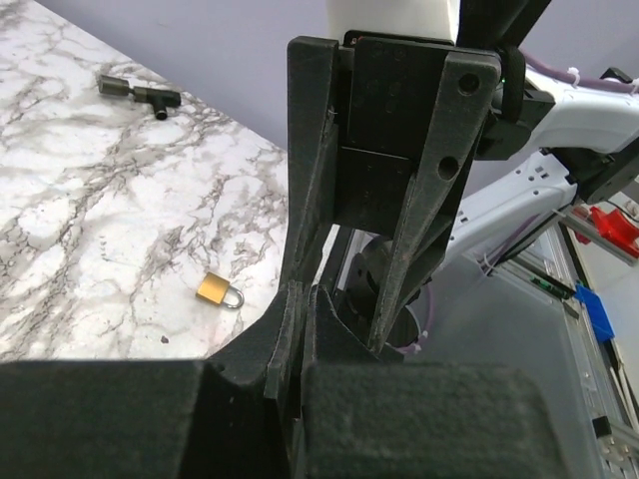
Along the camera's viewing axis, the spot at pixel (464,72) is 14.8 cm out.
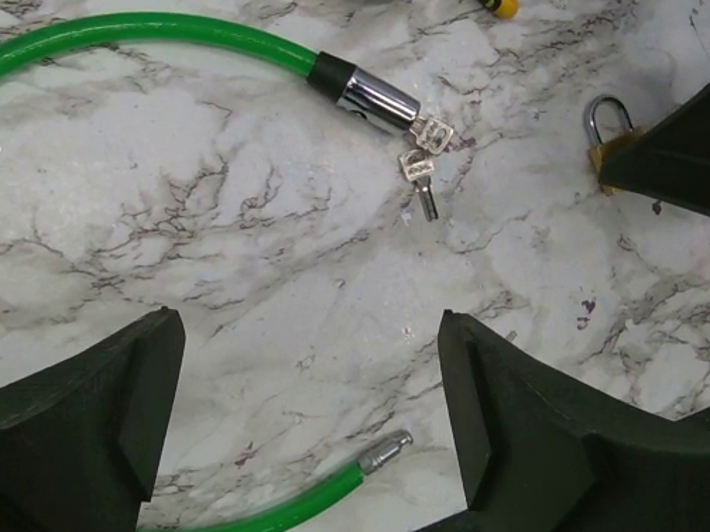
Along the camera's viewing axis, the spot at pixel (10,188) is 24.9 cm out.
